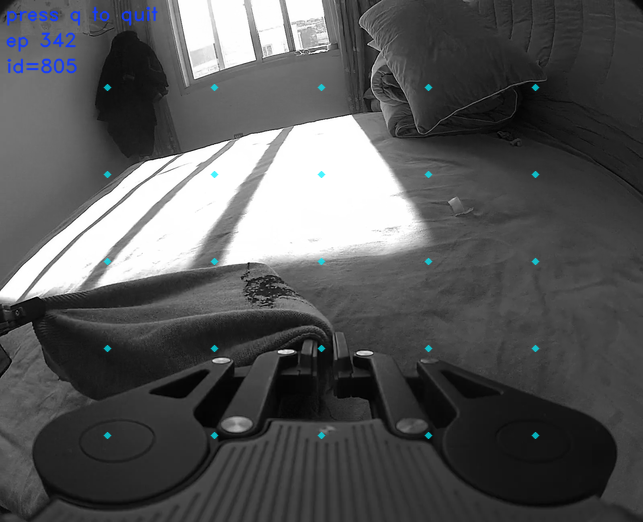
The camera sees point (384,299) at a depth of 29.9 centimeters.
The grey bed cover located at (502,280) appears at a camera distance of 28.7 centimeters.
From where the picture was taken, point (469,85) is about 57.8 centimeters away.
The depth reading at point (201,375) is 7.8 centimeters.
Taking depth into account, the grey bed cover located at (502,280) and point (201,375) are 31.1 centimeters apart.
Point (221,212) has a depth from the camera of 58.1 centimeters.
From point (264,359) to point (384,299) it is 22.3 centimeters.
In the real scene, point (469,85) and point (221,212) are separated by 66.0 centimeters, point to point.
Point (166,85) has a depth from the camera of 187.1 centimeters.
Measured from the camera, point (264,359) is 9.1 centimeters away.
